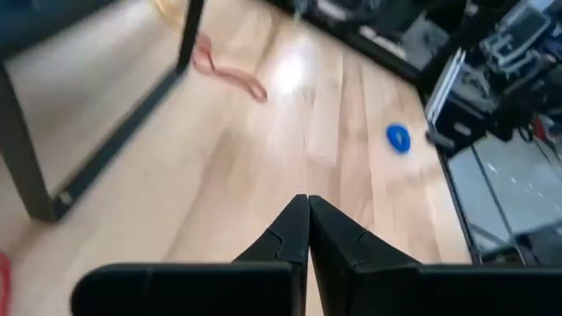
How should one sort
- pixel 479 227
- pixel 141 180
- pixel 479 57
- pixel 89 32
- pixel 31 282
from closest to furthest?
pixel 31 282 < pixel 141 180 < pixel 89 32 < pixel 479 227 < pixel 479 57

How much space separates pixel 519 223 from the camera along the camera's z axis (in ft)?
7.619

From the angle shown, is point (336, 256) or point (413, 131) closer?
point (336, 256)

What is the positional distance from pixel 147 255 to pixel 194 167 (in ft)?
0.276

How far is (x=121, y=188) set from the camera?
21.0 centimetres

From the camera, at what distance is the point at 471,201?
2.200m

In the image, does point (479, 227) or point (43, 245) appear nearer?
point (43, 245)

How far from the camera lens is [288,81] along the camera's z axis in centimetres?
40.4

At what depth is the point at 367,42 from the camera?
60.5 centimetres

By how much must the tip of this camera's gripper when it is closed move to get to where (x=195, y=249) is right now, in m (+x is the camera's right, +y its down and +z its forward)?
(-0.074, 0.046, 0.098)

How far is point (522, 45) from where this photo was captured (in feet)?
10.983

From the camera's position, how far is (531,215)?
2515mm

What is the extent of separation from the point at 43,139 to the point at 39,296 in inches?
4.41

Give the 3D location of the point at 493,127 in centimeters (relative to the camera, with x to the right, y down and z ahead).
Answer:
(49.8, -7.8, 66.5)

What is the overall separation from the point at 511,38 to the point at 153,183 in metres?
4.496

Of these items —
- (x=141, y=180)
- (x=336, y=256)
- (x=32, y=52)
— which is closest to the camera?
(x=336, y=256)

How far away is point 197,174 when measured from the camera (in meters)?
0.246

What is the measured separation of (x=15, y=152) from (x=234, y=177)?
15.8 centimetres

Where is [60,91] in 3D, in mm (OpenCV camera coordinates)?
(-186, -58, 235)

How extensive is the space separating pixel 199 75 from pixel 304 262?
30.9cm

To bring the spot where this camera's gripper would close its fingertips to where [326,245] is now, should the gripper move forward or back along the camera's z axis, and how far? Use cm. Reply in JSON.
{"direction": "back", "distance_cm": 3.5}

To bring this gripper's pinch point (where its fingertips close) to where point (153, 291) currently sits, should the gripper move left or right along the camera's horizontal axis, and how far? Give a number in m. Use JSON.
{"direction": "left", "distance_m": 0.026}

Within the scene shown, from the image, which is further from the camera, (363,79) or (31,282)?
(363,79)

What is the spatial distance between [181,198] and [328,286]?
0.582 feet

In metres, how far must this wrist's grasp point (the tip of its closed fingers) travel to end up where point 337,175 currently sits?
0.225

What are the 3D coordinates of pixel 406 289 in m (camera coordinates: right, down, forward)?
(0.016, 0.017, 0.037)

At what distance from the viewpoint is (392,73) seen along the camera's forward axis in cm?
61.6
